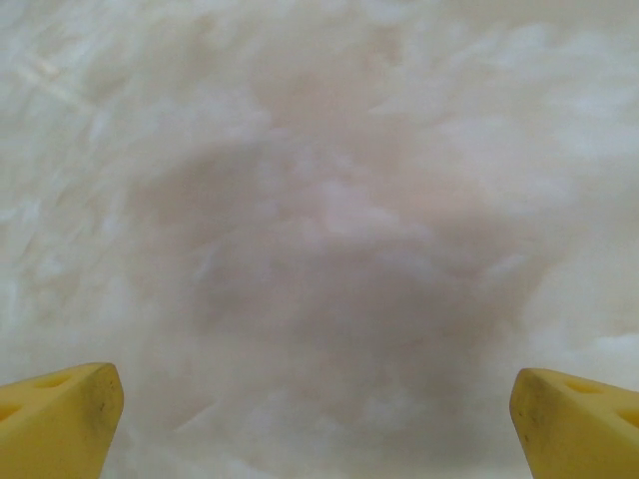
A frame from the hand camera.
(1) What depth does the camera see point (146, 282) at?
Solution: 17.9 centimeters.
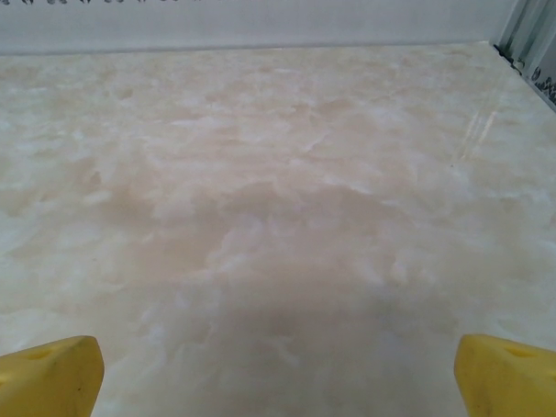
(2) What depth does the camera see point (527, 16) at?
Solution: 39.9 centimeters.
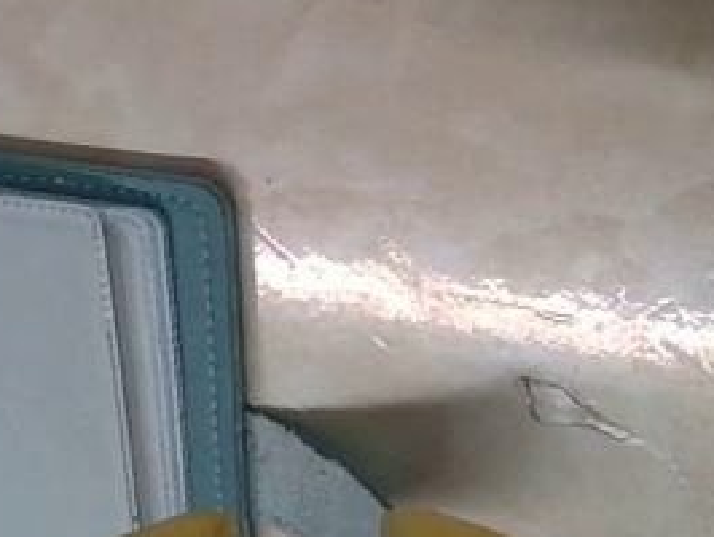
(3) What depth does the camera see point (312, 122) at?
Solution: 15.0 centimeters.
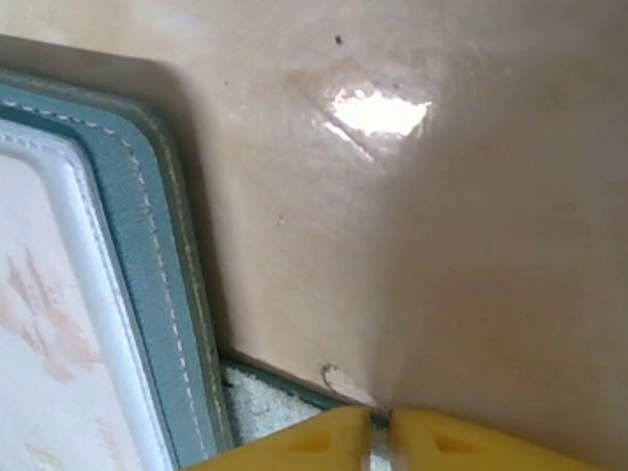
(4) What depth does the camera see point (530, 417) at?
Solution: 8.0 centimeters.
